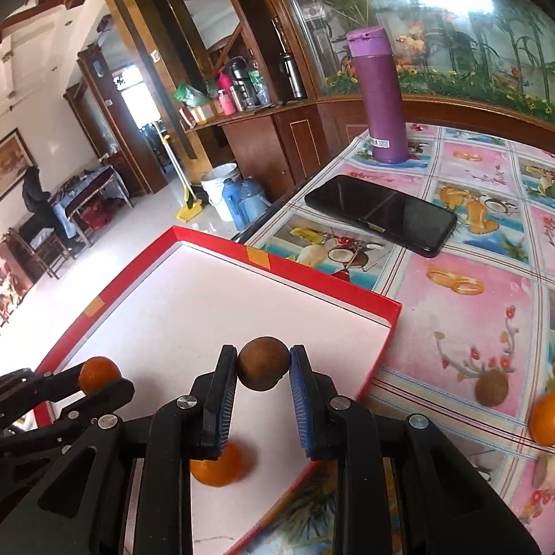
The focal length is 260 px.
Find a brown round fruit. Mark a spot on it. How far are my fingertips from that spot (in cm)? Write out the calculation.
Where the fingertips would meet: at (262, 357), depth ~ 12.9 cm
Brown round fruit: at (263, 368), depth ~ 11.2 cm
Forward = object depth - fingertip depth = 11.2 - 12.9 = -1.7 cm
Right of the fingertips ~ 0.0 cm
Down from the fingertips ~ 0.1 cm
Total distance = sqrt(forward**2 + right**2 + down**2) = sqrt((-1.7)**2 + 0.0**2 + 0.1**2) = 1.7 cm
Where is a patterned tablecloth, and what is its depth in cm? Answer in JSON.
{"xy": [476, 308], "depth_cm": 15.2}
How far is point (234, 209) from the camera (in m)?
1.662
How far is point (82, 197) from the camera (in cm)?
271.1
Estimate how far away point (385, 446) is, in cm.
6.3
